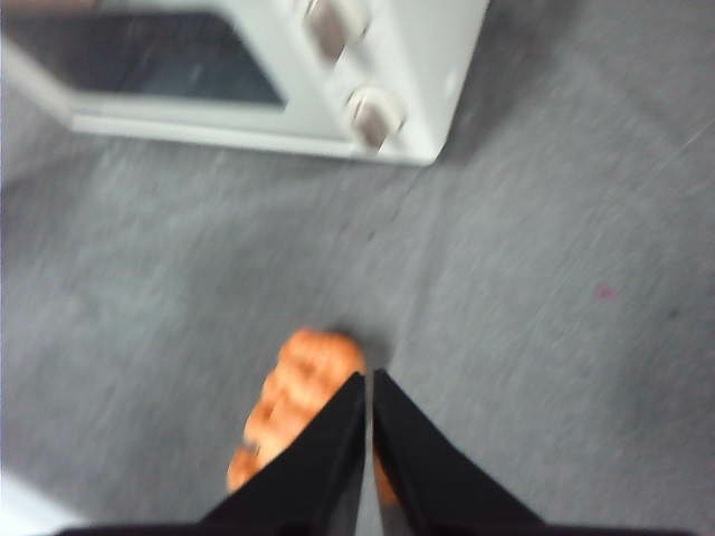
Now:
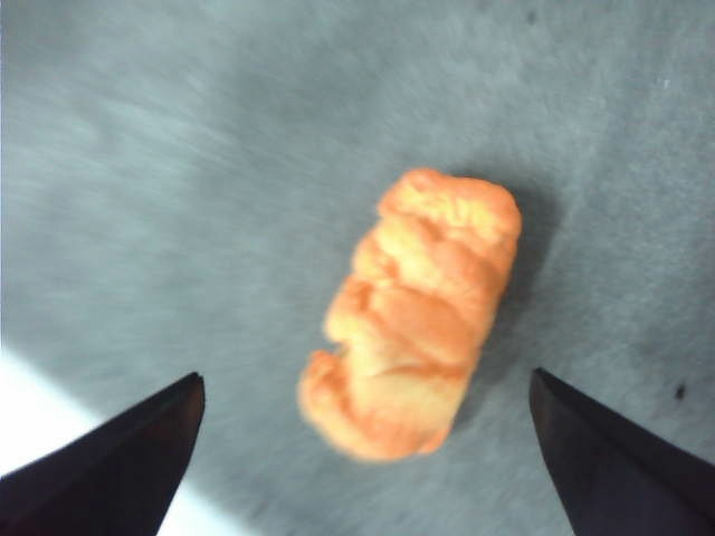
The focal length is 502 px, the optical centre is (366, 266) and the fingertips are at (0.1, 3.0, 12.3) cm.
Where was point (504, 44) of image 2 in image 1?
[356, 251]
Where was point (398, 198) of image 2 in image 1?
[290, 347]
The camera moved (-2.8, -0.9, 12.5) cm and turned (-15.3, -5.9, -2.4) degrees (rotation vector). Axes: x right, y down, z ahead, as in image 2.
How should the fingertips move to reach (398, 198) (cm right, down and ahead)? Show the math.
In image 1: (290, 347)
Lens distortion: small
Corrected for the turn = (290, 347) rotated by (15.3, 5.9, 2.4) degrees = (342, 210)
Parallax in x = 342 − 398 = -56 px
Pixels from centre = 342 − 366 = -24 px
Depth = (focal length × move right − pixels from centre × move ahead) ÷ parallax = (502 × (-2.8) − (-24) × 12.5) ÷ (-56) = (-1405.6 − (-300)) ÷ (-56) = -1105.6 ÷ (-56) = 19.7 cm
Right of the camera = (x − centre x) × depth ÷ focal length = (398 − 366) × 19.7 ÷ 502 = 1.3 cm
Down from the camera = (y − centre y) × depth ÷ focal length = (198 − 266) × 19.7 ÷ 502 = -2.7 cm
Offset = (right, down, depth) − fingertips = (1.3, -2.7, 19.7) − (0.1, 3.0, 12.3) = (1.2, -5.7, 7.4) cm
Between the fingers? no
